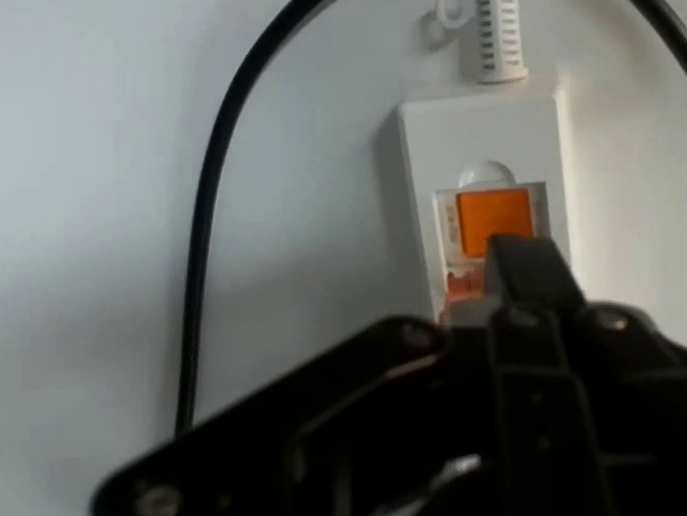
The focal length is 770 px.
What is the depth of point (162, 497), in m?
0.086
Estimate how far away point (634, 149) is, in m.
0.247
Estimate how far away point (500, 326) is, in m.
0.126
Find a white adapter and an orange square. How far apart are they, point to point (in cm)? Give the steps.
White adapter: pixel (482, 130), depth ≈ 21.7 cm
Orange square: pixel (495, 209), depth ≈ 22.6 cm
Gap in the image plane ≈ 2.3 cm
Depth gap = 22.6 − 21.7 = 0.9 cm
Total distance = √(gap in the image plane² + depth gap²) = √(2.3² + 0.9²) = 2.5 cm
